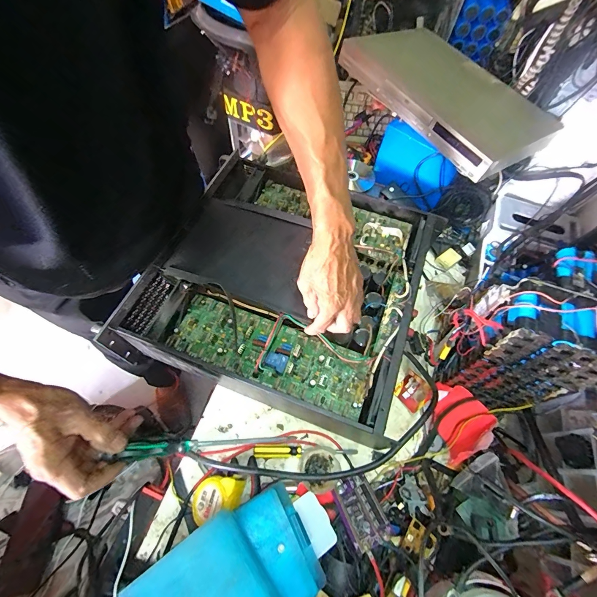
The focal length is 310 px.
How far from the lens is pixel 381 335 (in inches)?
20.72

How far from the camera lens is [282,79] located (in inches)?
13.28

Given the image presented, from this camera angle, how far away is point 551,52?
2.012ft

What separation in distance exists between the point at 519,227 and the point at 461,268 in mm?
135

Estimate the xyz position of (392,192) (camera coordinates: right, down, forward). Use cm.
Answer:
(22.9, -25.8, 76.6)

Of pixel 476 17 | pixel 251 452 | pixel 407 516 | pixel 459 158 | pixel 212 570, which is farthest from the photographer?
pixel 476 17

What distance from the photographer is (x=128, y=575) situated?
0.420 meters

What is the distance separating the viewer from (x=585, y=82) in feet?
1.911

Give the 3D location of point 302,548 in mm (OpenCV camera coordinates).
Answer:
(5, 329, 414)

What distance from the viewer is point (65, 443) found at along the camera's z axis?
33.0 centimetres

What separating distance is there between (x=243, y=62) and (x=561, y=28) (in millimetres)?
680

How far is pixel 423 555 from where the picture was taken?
0.430 metres

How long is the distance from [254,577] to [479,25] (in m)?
1.163

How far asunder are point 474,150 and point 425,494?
22.70 inches

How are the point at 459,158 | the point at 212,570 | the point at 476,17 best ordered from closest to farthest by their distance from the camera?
1. the point at 212,570
2. the point at 459,158
3. the point at 476,17

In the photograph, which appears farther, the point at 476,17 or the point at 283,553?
the point at 476,17

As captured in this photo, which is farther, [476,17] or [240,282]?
[476,17]

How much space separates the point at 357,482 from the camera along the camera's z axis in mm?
489

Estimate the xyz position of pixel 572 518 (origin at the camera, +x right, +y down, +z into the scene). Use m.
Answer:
(0.337, 0.270, 0.386)

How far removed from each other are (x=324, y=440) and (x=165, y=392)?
0.780 metres

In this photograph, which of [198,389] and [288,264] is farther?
[198,389]

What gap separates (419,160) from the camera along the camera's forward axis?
692mm

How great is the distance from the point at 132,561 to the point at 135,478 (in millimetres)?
219
